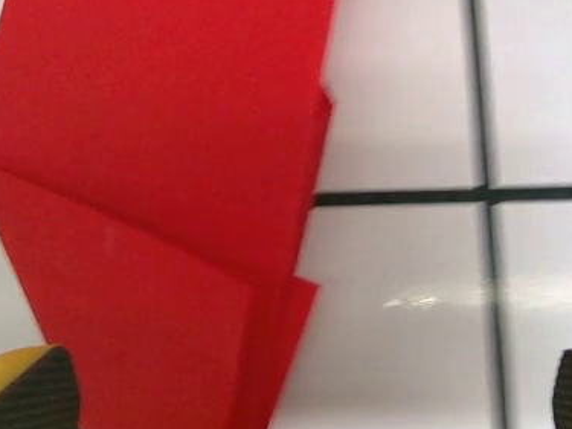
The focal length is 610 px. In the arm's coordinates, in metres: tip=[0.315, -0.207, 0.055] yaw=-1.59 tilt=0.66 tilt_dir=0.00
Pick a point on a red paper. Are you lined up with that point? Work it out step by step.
Red paper: pixel (148, 130)
Where the gripper would land, going straight down: (317, 341)
Error right in the image ≈ -0.043 m
Error up in the image ≈ 0.052 m
Image right, in the arm's axes = (cos(yaw), sin(yaw)) = (cos(-1.59), sin(-1.59)) = (-0.019, -1.000)
Image up, in the arm's axes = (-sin(yaw), cos(yaw)) = (1.000, -0.019)
Move = error right × image right + error up × image up = -0.043 × (-0.019, -1.000) + 0.052 × (1.000, -0.019) = (0.053, 0.042) m
Target = tip + move = (0.315, -0.207) + (0.053, 0.042) = (0.368, -0.165) m
Length of the move = √(0.053² + 0.042²) = 0.068 m
Lined up (within 0.02 m)? 0.068 ≥ 0.02, so no
